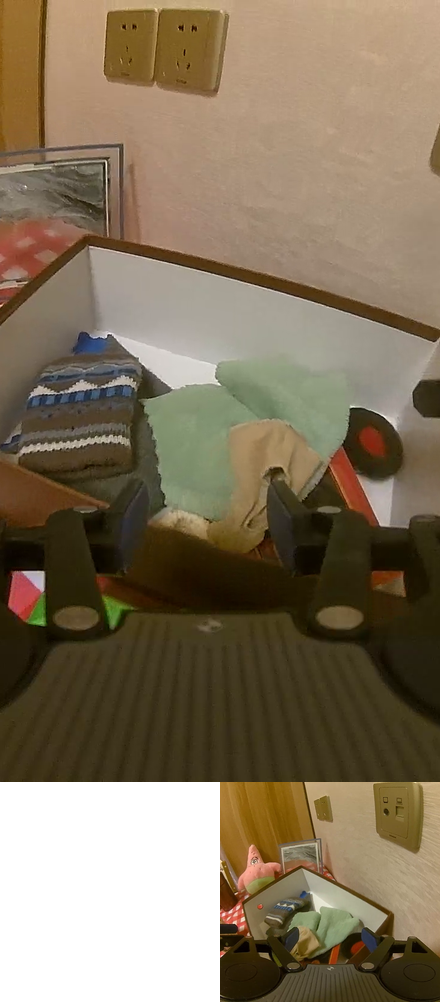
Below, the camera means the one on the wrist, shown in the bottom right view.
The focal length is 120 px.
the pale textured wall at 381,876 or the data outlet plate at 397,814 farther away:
the pale textured wall
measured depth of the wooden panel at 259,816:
47.5 cm
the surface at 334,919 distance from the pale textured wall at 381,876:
15.2 cm
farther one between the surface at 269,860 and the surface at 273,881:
the surface at 269,860
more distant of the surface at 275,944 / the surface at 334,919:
the surface at 334,919
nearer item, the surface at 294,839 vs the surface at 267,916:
the surface at 267,916
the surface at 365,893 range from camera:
31.6 cm
